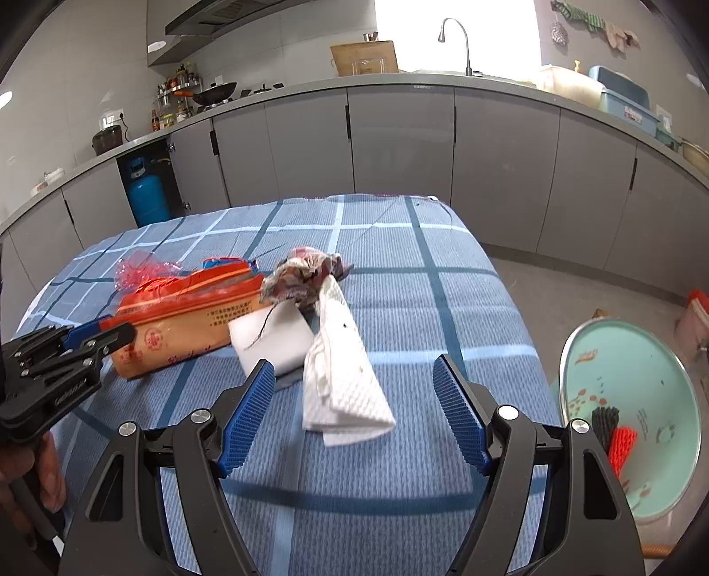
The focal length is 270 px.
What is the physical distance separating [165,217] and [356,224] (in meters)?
1.81

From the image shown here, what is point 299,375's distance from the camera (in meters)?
0.17

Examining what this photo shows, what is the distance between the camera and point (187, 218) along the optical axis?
0.45 metres

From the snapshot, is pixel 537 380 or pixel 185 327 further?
pixel 185 327

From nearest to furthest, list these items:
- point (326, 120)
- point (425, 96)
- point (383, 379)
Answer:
point (383, 379), point (425, 96), point (326, 120)

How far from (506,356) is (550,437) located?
12.0cm

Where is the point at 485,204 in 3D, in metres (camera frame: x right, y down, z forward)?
(0.548, -0.351, 0.984)

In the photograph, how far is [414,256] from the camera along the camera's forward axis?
285 mm

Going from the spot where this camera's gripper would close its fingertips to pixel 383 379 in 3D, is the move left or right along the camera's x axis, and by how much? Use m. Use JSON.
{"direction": "right", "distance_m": 0.020}

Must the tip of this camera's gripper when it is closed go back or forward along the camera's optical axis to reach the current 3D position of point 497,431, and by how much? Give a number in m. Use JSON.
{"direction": "back", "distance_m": 0.061}

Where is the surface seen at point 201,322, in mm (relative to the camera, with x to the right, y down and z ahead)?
(-116, 24, 190)

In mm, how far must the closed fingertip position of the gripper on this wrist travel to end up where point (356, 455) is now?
56

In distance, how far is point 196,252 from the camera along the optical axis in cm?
33.1

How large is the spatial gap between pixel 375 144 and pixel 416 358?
1039 mm

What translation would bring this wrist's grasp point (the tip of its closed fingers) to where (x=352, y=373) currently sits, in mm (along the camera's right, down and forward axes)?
(0, 8, 13)

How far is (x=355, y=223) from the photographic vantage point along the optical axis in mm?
362

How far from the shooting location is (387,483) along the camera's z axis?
119mm

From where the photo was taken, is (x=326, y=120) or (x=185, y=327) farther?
(x=326, y=120)

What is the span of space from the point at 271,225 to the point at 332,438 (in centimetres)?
30.4

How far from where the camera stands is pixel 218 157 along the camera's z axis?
128.8 cm

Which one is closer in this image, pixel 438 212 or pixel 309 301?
pixel 309 301

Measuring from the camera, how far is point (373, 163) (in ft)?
3.47

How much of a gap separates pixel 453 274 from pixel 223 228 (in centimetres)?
33.3

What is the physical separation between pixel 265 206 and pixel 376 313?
30.4 cm

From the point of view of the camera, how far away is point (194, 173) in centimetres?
141.3

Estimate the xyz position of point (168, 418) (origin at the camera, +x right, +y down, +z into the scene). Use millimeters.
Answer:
(-133, 94, 151)

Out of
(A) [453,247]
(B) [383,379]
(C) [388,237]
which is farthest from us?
(C) [388,237]
